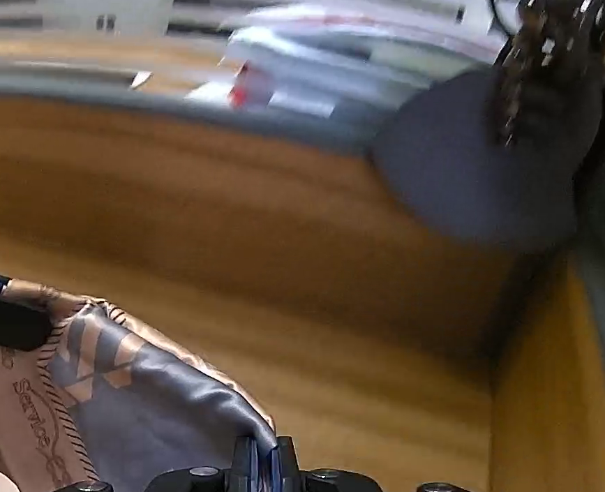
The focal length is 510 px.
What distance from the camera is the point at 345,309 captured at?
1.220 feet

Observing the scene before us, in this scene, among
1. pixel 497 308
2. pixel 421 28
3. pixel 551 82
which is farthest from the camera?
pixel 497 308

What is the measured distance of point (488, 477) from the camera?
0.935 ft

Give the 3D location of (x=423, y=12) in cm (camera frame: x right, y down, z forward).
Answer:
(7.0, -13.5, 27.3)

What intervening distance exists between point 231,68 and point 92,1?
110mm

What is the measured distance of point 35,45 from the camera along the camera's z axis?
1.088 ft

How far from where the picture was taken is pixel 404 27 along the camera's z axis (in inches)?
11.08

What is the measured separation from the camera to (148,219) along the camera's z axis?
0.366 meters

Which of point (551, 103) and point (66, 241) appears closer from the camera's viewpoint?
point (551, 103)

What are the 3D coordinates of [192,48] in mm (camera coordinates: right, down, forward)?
(-68, -129, 317)

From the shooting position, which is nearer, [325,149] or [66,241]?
[325,149]

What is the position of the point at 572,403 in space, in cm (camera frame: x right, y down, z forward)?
(13.6, 7.2, 22.7)

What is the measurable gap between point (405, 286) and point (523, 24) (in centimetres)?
19.4

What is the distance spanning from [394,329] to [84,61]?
11.52 inches

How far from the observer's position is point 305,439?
0.290m

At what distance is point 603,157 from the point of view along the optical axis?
24.7 cm

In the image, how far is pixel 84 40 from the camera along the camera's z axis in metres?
0.324

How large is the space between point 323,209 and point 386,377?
11.7 centimetres

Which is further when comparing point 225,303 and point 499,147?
point 225,303

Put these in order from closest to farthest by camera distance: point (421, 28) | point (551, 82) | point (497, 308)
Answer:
point (551, 82)
point (421, 28)
point (497, 308)

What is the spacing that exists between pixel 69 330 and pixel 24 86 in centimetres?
27.1

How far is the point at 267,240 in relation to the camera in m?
0.357
